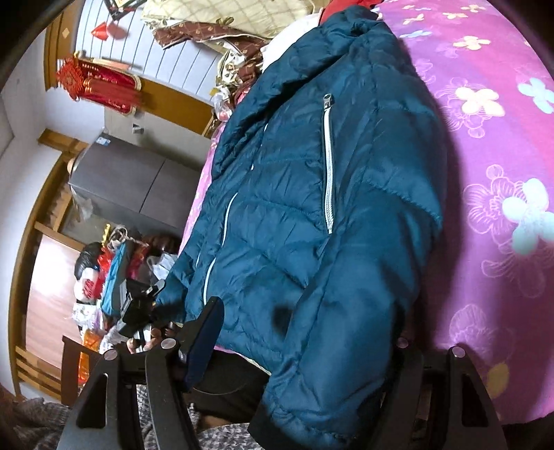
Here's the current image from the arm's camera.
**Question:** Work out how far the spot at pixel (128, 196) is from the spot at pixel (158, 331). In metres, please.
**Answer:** About 1.352 metres.

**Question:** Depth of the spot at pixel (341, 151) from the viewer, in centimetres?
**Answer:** I'd estimate 14.1 centimetres.

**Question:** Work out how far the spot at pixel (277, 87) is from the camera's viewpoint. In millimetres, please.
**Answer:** I'd say 288 millimetres.

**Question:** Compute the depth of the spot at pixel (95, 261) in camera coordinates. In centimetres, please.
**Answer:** Roughly 114.7 centimetres from the viewpoint.

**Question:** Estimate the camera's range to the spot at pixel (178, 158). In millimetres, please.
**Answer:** 1796 millimetres.

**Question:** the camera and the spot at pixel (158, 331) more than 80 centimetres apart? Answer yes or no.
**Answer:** no

